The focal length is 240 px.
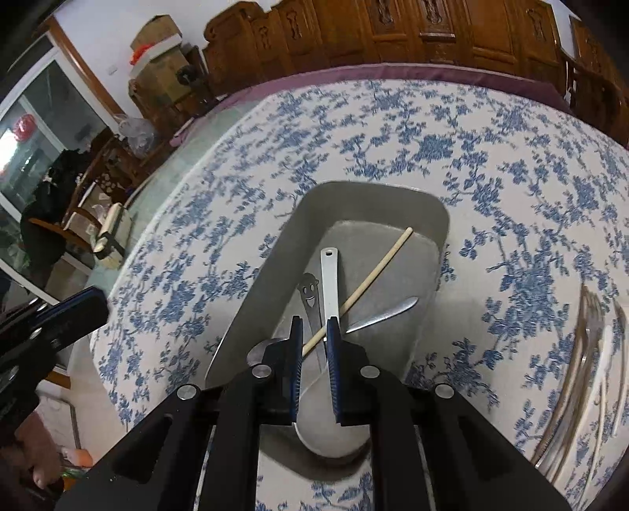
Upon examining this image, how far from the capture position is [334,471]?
11.5 cm

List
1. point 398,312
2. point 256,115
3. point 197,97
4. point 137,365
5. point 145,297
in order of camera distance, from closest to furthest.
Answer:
point 398,312, point 137,365, point 145,297, point 256,115, point 197,97

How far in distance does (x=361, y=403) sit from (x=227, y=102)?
1.64 m

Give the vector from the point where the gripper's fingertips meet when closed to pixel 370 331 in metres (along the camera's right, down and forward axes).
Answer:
(0.044, 0.016, 0.052)

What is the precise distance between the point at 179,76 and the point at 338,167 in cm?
165.0

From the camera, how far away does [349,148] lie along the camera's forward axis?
1.008 feet

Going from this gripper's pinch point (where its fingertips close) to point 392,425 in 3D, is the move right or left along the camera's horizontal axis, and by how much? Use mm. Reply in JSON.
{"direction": "right", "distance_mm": 21}

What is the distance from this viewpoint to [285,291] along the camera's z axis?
0.701ft

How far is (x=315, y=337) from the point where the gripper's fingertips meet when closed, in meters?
0.06

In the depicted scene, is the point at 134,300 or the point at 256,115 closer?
the point at 134,300

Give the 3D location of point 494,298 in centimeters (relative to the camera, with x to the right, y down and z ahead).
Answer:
(14.8, 2.7, 15.5)

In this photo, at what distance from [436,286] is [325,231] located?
0.395 feet

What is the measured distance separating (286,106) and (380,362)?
55.3 cm

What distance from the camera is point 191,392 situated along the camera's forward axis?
0.07 metres

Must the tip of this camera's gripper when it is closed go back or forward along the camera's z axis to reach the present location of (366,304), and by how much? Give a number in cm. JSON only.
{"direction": "forward", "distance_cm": 6.4}

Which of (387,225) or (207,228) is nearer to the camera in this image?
(387,225)

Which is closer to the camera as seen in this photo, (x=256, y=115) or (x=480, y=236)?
(x=480, y=236)

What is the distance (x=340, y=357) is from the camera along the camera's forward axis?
90 millimetres

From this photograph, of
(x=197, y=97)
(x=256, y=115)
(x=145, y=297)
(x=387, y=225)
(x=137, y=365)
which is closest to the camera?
(x=387, y=225)

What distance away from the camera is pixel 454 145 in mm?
248

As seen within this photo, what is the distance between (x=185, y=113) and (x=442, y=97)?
64.37 inches

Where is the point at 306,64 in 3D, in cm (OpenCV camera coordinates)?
(-3.6, -107.7, 96.7)

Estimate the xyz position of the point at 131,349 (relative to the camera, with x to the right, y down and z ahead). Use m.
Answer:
(-0.273, 0.126, 0.272)

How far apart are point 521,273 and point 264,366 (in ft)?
0.70

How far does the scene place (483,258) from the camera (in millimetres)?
174

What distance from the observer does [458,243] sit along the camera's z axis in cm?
18.9

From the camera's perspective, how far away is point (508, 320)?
0.14 meters
